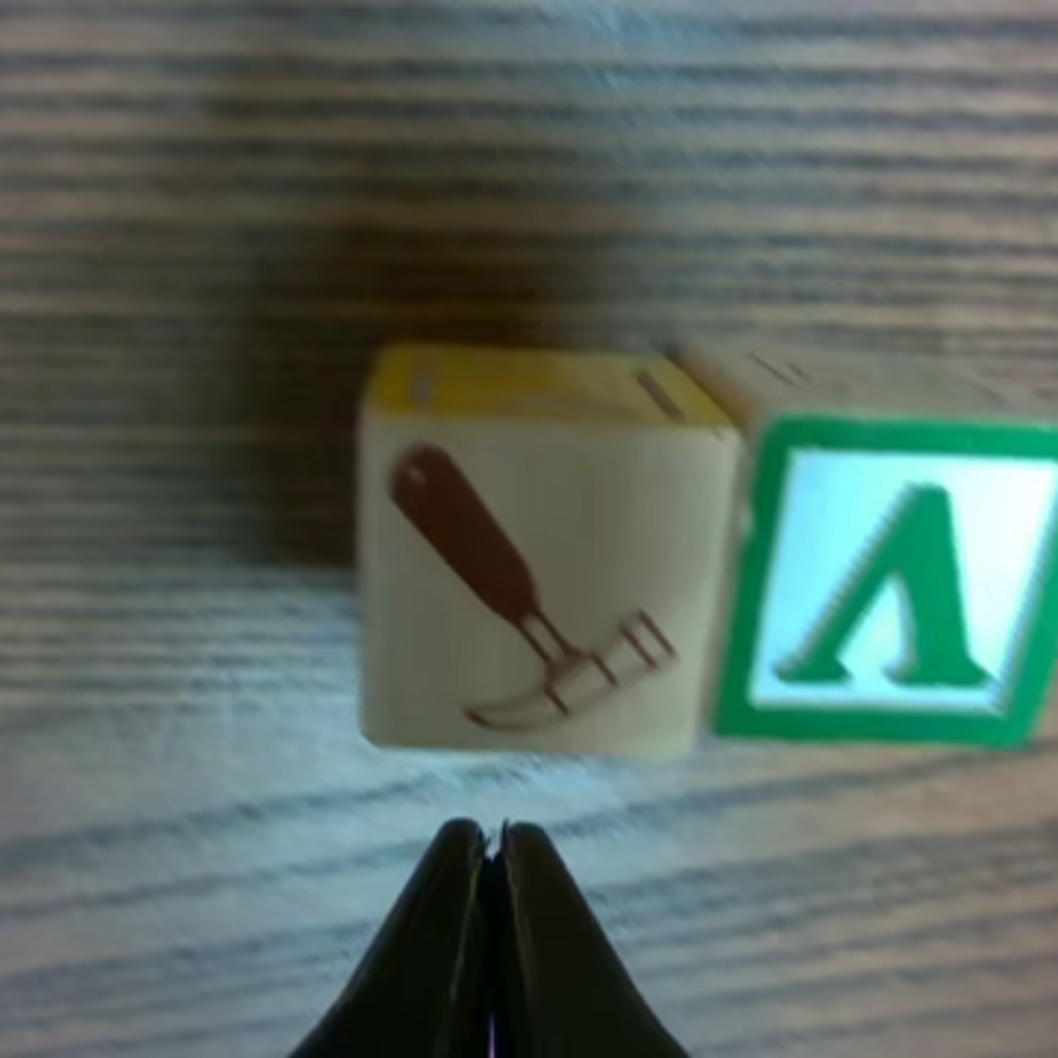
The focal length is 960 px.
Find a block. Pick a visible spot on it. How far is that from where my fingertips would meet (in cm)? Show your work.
Where the fingertips would meet: at (486, 875), depth: about 9.5 cm
Block: at (545, 456), depth: about 7.3 cm
Ahead = object depth - fingertip depth = 7.3 - 9.5 = -2.2 cm
Right of the fingertips: about 0.5 cm
Down from the fingertips: about -4.0 cm
Distance = sqrt(ahead^2 + right^2 + down^2) = sqrt((-2.2)^2 + 0.5^2 + (-4.0)^2) = 4.6 cm
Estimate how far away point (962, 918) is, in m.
0.13
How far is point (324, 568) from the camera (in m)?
0.11
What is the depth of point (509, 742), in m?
0.08
